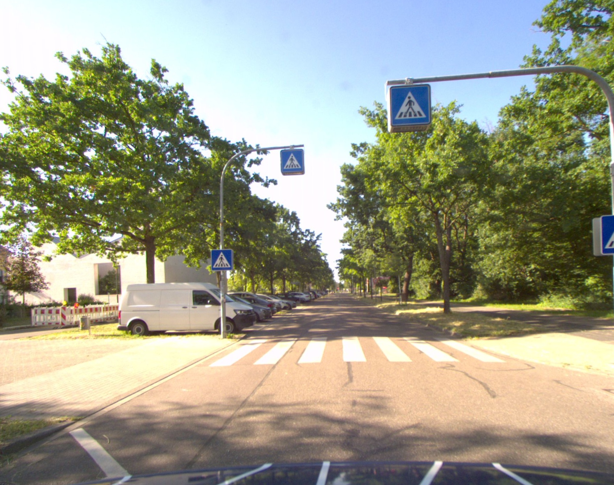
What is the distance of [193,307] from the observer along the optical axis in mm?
12757

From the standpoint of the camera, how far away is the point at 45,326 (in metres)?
18.6

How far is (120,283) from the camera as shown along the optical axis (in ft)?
157

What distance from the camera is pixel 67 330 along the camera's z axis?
1768cm

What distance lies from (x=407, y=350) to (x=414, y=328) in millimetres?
5949

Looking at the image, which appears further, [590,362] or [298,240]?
[298,240]

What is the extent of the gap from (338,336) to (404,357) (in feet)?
14.1

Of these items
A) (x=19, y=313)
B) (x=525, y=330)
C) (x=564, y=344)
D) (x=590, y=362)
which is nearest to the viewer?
(x=590, y=362)

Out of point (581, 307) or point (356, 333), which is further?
point (581, 307)

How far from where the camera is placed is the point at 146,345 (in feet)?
36.0

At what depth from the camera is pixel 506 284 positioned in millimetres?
24936

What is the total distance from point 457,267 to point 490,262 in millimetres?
12287

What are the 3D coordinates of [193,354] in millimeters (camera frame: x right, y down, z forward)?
(-3277, 3264, 9504)

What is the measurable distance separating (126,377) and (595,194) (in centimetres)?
2078

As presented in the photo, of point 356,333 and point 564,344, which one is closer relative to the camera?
point 564,344

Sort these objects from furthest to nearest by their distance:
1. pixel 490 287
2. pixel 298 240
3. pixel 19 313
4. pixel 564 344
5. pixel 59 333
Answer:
pixel 298 240 → pixel 19 313 → pixel 490 287 → pixel 59 333 → pixel 564 344

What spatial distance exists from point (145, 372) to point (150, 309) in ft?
19.5

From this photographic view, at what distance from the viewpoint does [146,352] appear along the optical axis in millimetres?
9961

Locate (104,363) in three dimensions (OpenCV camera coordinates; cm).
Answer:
(-525, 317, 861)

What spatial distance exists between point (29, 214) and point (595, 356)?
848 inches

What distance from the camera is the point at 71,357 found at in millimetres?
9521

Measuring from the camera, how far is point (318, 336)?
1180 cm

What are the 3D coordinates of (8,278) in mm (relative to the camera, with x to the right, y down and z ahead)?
(-27135, 3446, 31986)
